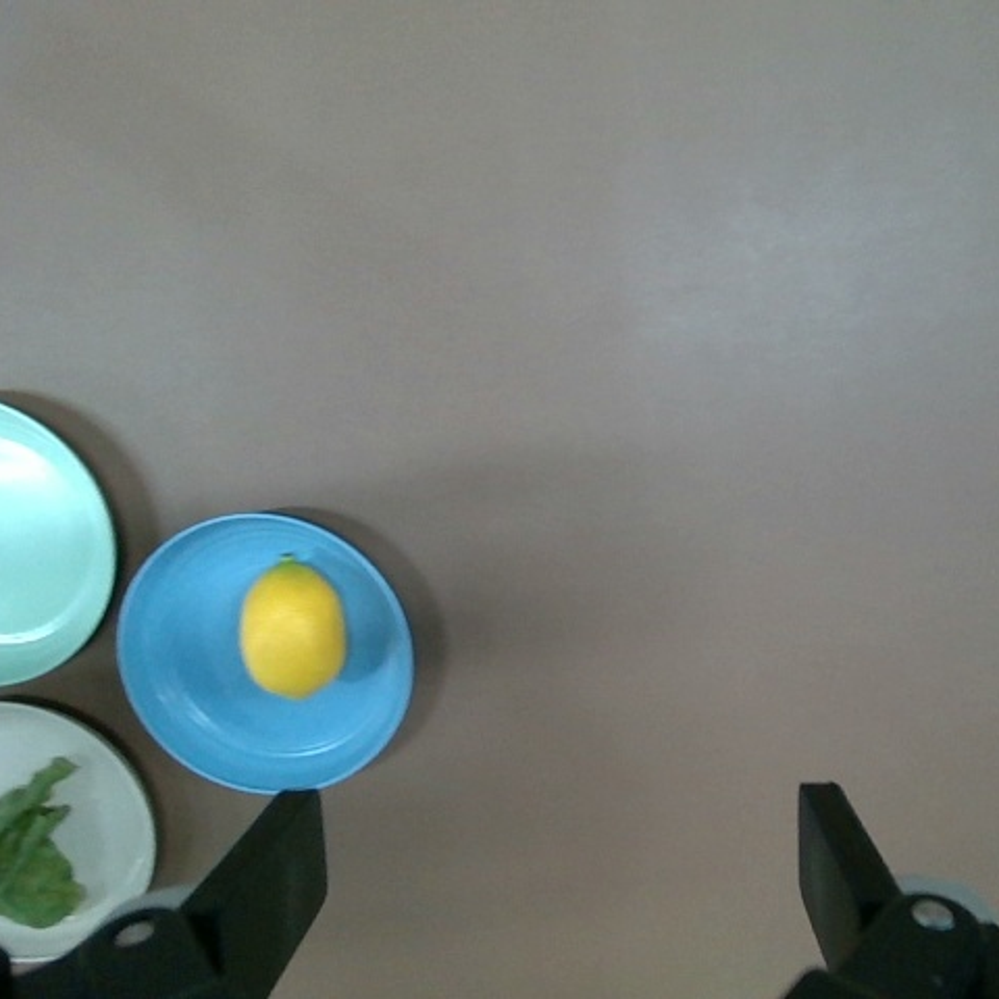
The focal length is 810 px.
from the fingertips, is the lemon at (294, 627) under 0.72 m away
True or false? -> True
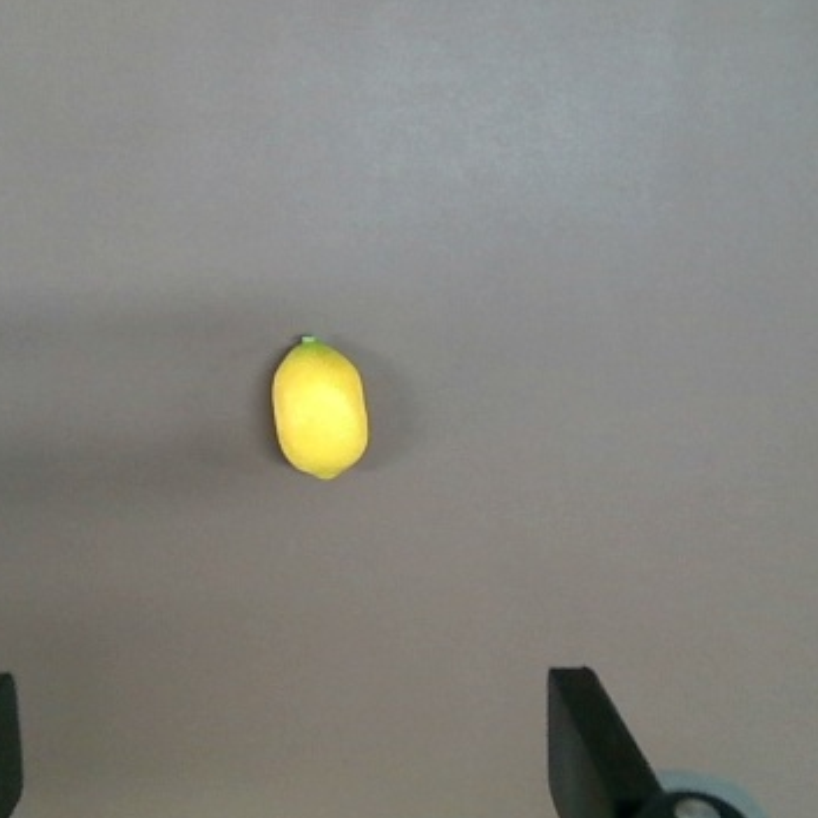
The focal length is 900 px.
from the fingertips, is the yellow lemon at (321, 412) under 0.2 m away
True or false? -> False
